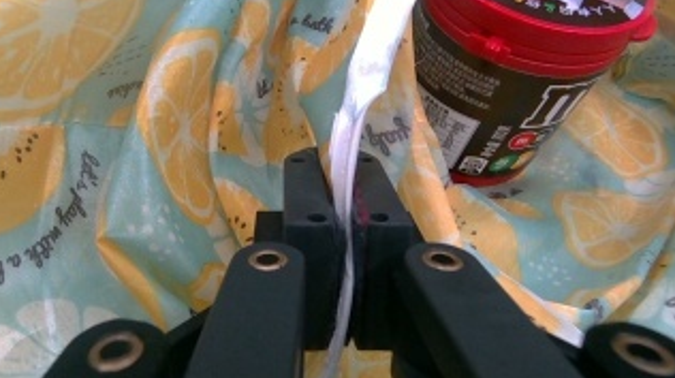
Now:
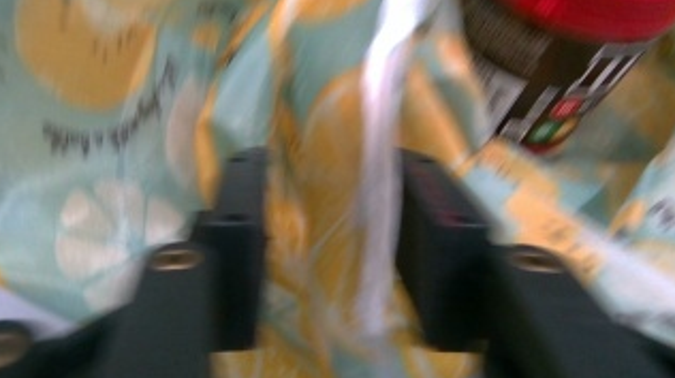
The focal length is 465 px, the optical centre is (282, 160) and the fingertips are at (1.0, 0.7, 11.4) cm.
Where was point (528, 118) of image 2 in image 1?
[484, 155]
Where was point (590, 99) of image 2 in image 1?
[545, 130]
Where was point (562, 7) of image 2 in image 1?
[511, 45]
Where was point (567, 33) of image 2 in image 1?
[517, 70]
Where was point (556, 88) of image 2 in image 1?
[510, 124]
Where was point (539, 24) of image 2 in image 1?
[488, 63]
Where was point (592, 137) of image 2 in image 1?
[551, 163]
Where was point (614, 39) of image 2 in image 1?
[563, 73]
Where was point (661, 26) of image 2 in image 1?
[608, 58]
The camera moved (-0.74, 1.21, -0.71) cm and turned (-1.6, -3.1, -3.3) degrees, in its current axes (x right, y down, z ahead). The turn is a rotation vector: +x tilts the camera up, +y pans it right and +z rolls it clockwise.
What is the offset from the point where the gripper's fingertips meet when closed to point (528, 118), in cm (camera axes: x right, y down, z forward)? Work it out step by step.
Match in image 1: (484, 155)
Lens distortion: small
Without the rotation = (484, 155) rotated by (1.6, 3.1, 3.3) degrees = (515, 154)
Disparity in y = 154 − 118 = 36 px
Pixels from centre = 154 − 160 = -6 px
Depth = (focal length × move down − pixels from centre × move ahead) ÷ disparity = (465 × 1.21 − (-6) × (-0.71)) ÷ 36 = (562.65 − 4.26) ÷ 36 = 558.39 ÷ 36 = 15.5 cm
Right of the camera = (x − centre x) × depth ÷ focal length = (528 − 282) × 15.5 ÷ 465 = 8.2 cm
Down from the camera = (y − centre y) × depth ÷ focal length = (118 − 160) × 15.5 ÷ 465 = -1.4 cm
Offset = (right, down, depth) − fingertips = (8.2, -1.4, 15.5) − (1.0, 0.7, 11.4) = (7.2, -2.1, 4.1) cm
Between the fingers? no
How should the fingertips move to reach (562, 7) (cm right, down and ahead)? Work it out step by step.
Match in image 1: (511, 45)
Lens distortion: small
Without the rotation = (511, 45) rotated by (1.6, 3.1, 3.3) degrees = (552, 42)
Disparity in y = 42 − 7 = 35 px
Pixels from centre = 42 − 160 = -118 px
Depth = (focal length × move down − pixels from centre × move ahead) ÷ disparity = (465 × 1.21 − (-118) × (-0.71)) ÷ 35 = (562.65 − 83.78) ÷ 35 = 478.87 ÷ 35 = 13.7 cm
Right of the camera = (x − centre x) × depth ÷ focal length = (562 − 282) × 13.7 ÷ 465 = 8.2 cm
Down from the camera = (y − centre y) × depth ÷ focal length = (7 − 160) × 13.7 ÷ 465 = -4.5 cm
Offset = (right, down, depth) − fingertips = (8.2, -4.5, 13.7) − (1.0, 0.7, 11.4) = (7.2, -5.2, 2.3) cm
Between the fingers? no
